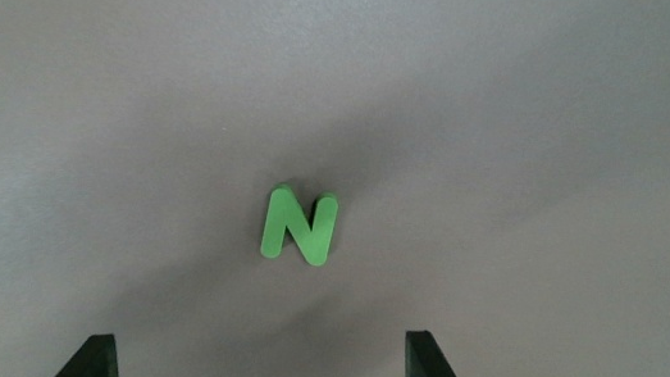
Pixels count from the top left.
<question>Alignment to the small green letter seen at (285, 216), two components please: lateral and vertical. A rough figure will do. Say it as you would aloud.</question>
<answer>Right by one centimetre; up by three centimetres</answer>
<question>If the hand keeps moving straight where it points, how far until the fingertips are level with the small green letter seen at (285, 216)? A rough figure will do. Say it as you would aloud.</question>
<answer>Six centimetres</answer>
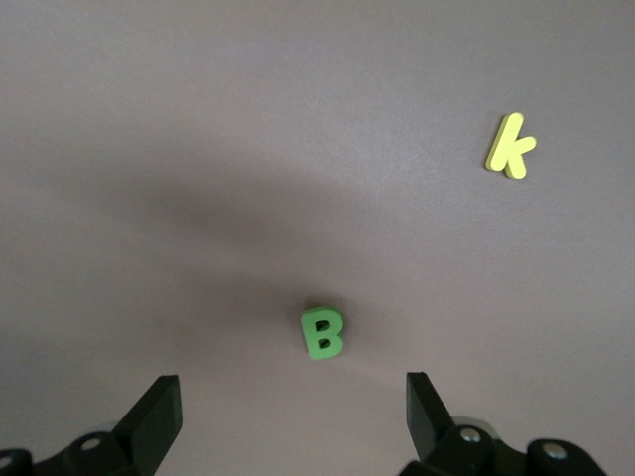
<question>If the hand keeps moving straight where it points, how far until the fingertips are level with the smaller green letter? A rough figure will do. Say it as you would aloud.</question>
<answer>Eight centimetres</answer>
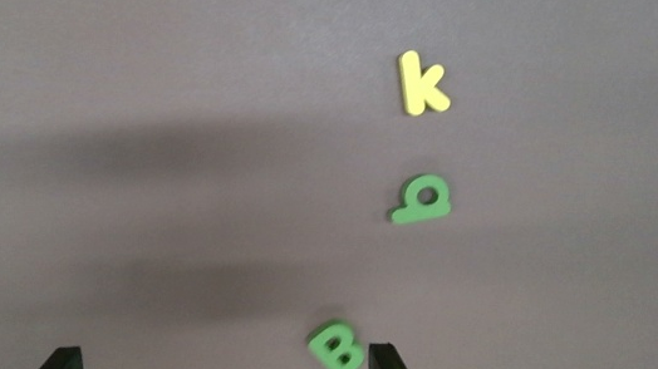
<question>If the hand keeps moving straight where it points, how far until the fingertips are level with the small green letter seen at (333, 343)? A rough figure will do. Say it as you would aloud.</question>
<answer>Eleven centimetres</answer>
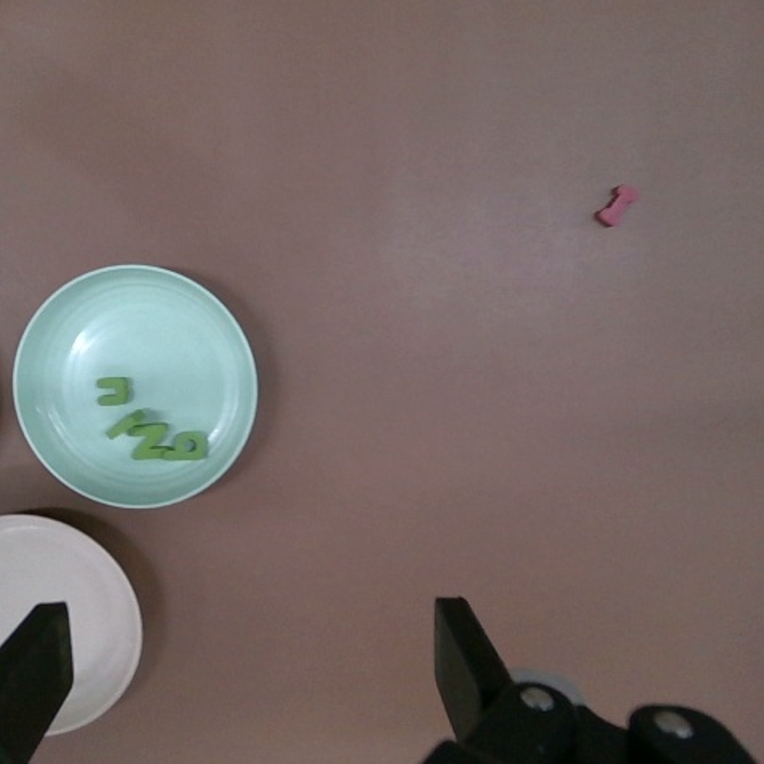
<question>If the hand keeps moving straight where it points, how far until the fingertips are level with the green plate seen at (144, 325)? A rough figure will do. Say it as you would aloud.</question>
<answer>Thirty-six centimetres</answer>
